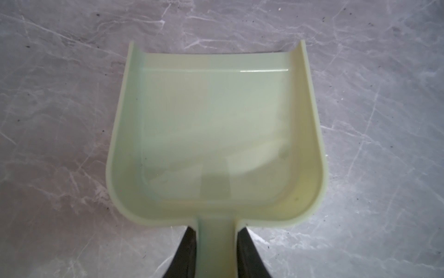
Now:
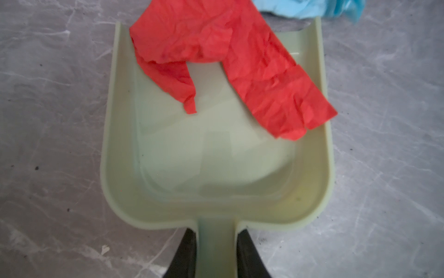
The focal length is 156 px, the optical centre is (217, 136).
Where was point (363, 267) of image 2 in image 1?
[390, 243]
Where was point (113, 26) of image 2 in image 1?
[203, 21]
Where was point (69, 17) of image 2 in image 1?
[164, 8]
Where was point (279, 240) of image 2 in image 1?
[324, 214]
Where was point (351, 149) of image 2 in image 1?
[391, 147]
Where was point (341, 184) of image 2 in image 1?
[380, 175]
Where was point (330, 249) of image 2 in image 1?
[365, 226]
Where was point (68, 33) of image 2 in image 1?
[162, 22]
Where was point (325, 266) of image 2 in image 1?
[359, 239]
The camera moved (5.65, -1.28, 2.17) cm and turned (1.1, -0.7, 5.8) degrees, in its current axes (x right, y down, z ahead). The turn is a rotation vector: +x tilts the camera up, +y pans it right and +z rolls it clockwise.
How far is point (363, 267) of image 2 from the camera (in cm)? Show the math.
In image 1: (390, 243)
Lens distortion: small, but non-square pixels can throw off triangulation
Depth by eye ≈ 10.9 cm
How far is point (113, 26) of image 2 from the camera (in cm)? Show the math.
In image 1: (203, 21)
Lens distortion: small, but non-square pixels can throw off triangulation
Depth by eye ≈ 11.4 cm
